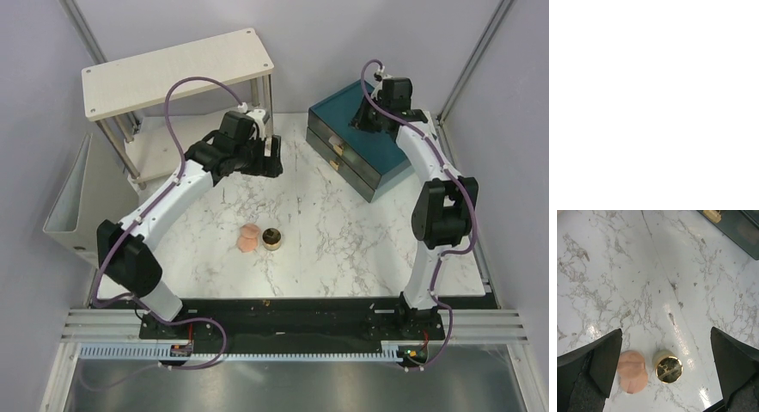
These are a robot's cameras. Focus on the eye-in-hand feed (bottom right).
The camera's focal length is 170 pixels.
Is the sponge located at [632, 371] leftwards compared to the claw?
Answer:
Yes
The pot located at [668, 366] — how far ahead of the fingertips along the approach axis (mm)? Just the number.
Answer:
44
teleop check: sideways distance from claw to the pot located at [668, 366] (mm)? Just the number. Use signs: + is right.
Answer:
2
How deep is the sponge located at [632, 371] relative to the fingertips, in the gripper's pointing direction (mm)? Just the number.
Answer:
38
